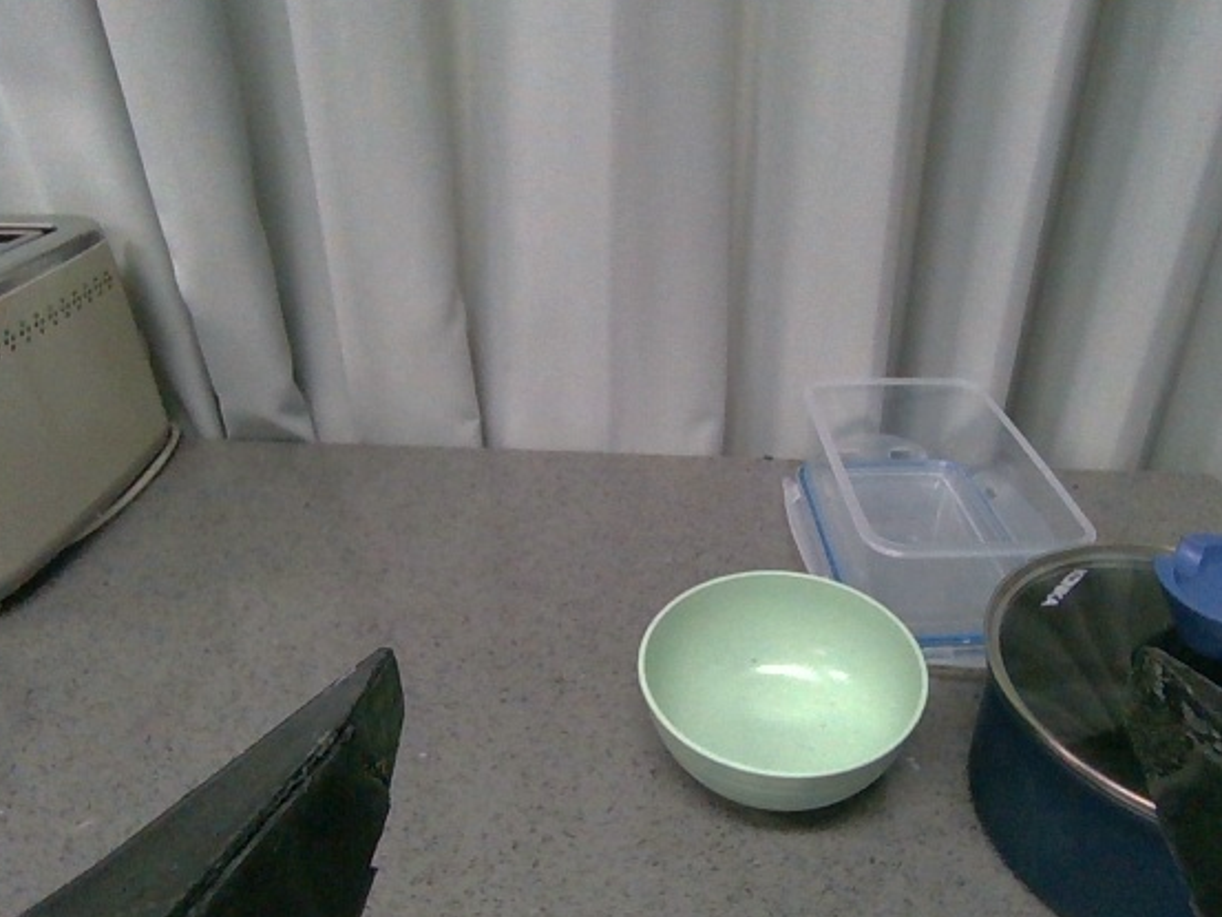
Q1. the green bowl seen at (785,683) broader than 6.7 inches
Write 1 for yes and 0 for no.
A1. 0

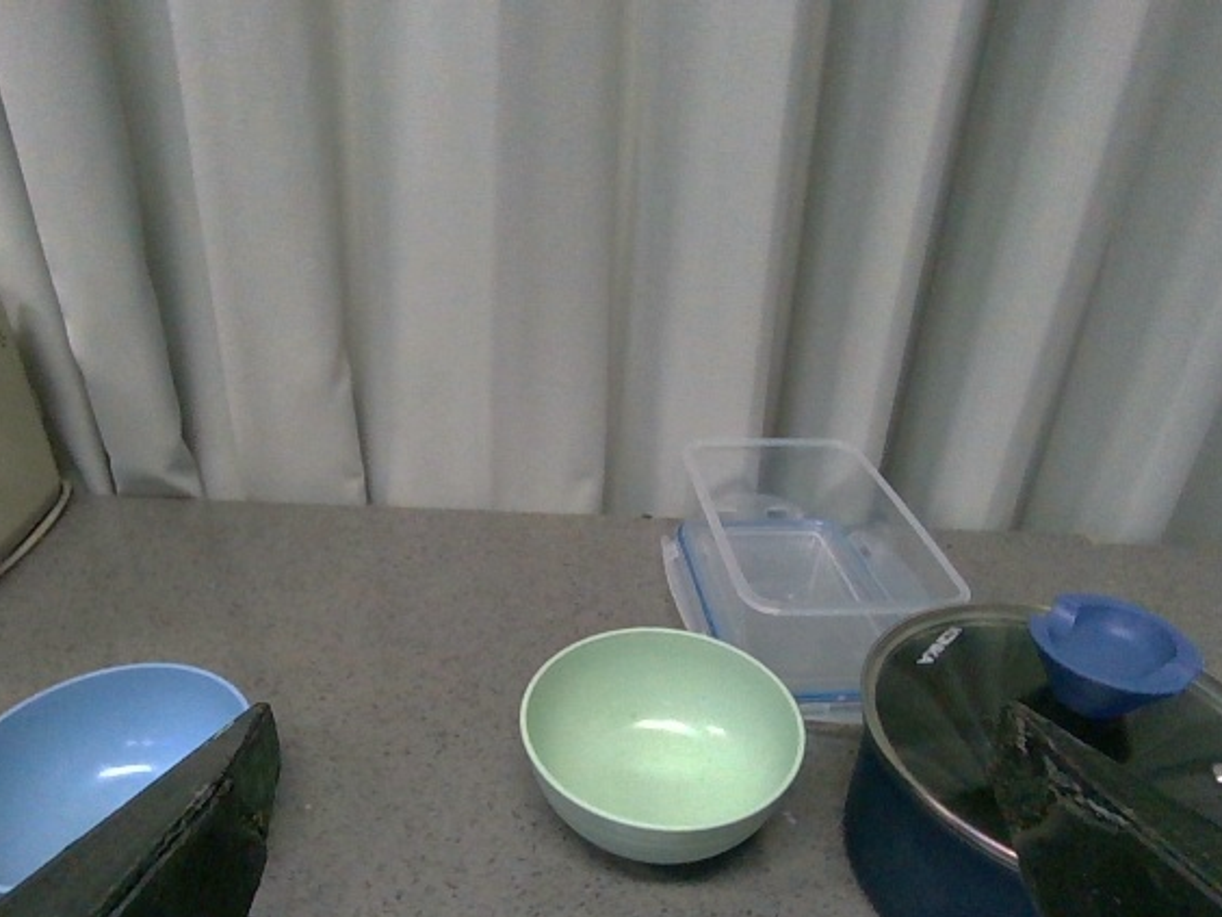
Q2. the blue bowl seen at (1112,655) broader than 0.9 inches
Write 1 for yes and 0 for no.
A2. 1

